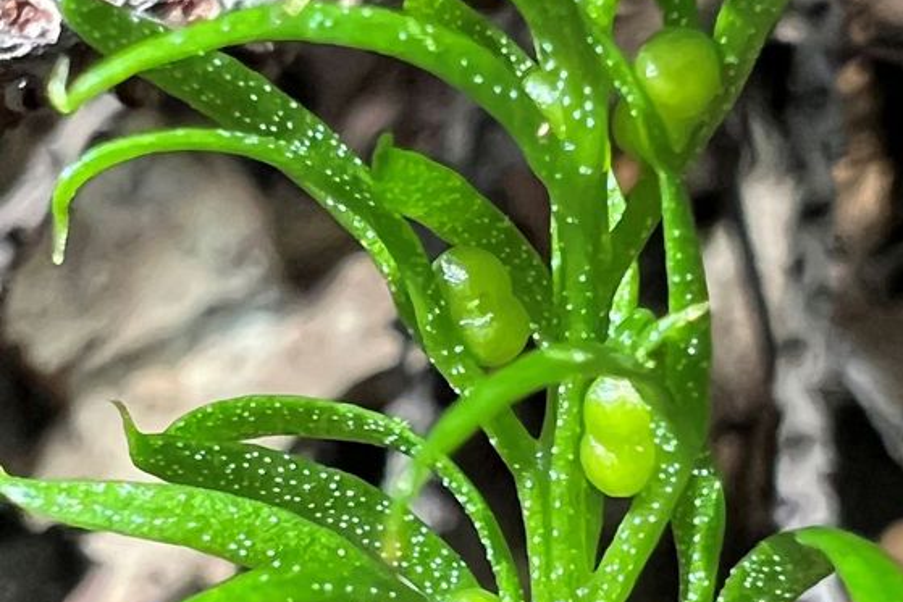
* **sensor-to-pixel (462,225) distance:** 0.059 m
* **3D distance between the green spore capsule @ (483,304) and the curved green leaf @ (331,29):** 0.009 m
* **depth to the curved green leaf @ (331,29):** 0.053 m
